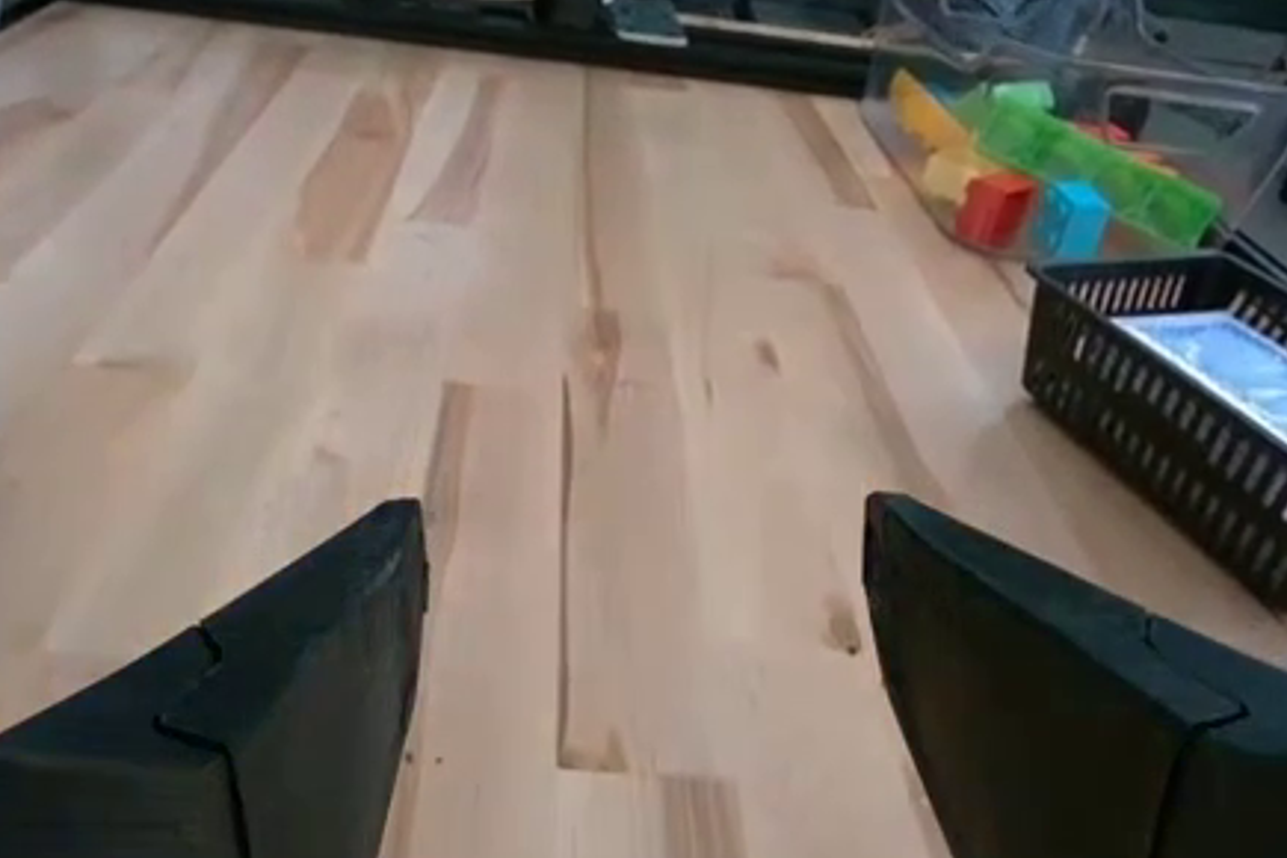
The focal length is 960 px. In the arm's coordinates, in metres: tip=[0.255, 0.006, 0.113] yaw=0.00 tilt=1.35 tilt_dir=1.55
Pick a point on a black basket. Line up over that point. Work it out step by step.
Black basket: pixel (1170, 439)
Where the gripper would land: below the image
Error right in the image ≈ 0.207 m
Error up in the image ≈ 0.187 m
Image right, in the arm's axes = (cos(yaw), sin(yaw)) = (cos(0.00), sin(0.00)) = (1.000, 0.000)
Image up, in the arm's axes = (-sin(yaw), cos(yaw)) = (0.000, 1.000)
Move = error right × image right + error up × image up = 0.207 × (1.000, 0.000) + 0.187 × (0.000, 1.000) = (0.207, 0.187) m
Target = tip + move = (0.255, 0.006) + (0.207, 0.187) = (0.462, 0.193) m
Length of the move = √(0.207² + 0.187²) = 0.279 m
Lined up to begin with (within 0.02 m)? 0.279 ≥ 0.02, so no
